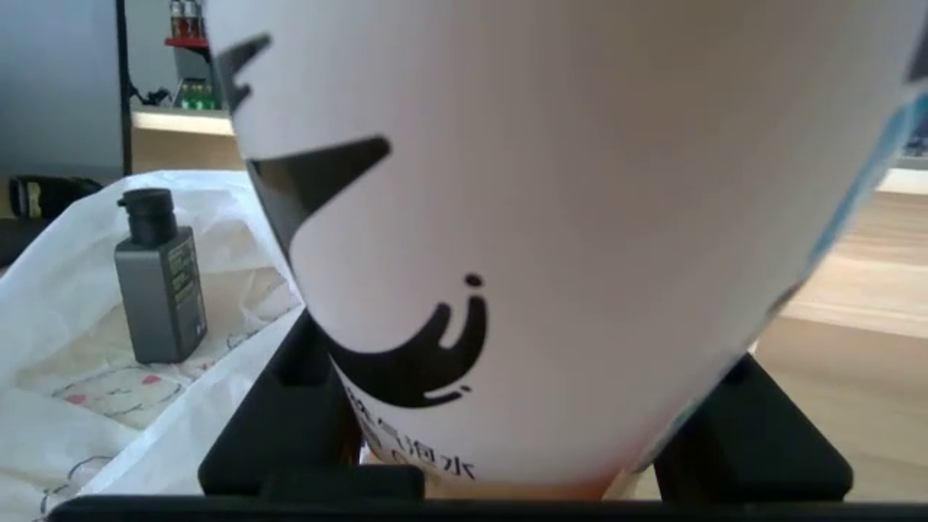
how big is the bottle at (155, 254) lengthwise
Use centimetres. Digits only.
13.9
How far away from the viewer does the bottle at (155, 254) sit, in centimetres? Digits only.
35.9
